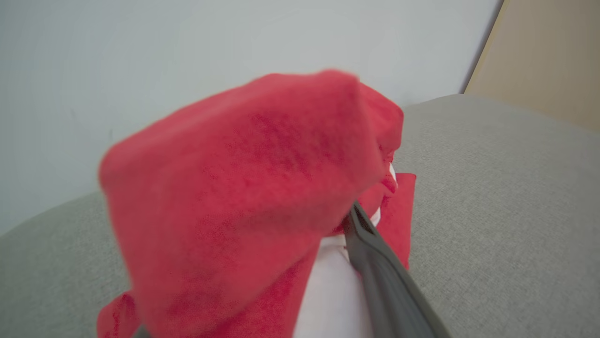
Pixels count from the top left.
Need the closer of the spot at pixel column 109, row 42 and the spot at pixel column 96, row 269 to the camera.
the spot at pixel column 96, row 269
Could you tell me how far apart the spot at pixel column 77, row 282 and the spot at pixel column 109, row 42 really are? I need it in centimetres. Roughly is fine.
~28 centimeters
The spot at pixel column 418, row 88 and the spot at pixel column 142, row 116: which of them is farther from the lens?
the spot at pixel column 418, row 88
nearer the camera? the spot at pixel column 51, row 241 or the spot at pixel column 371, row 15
the spot at pixel column 51, row 241
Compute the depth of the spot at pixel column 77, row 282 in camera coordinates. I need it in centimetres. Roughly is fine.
~15 centimeters
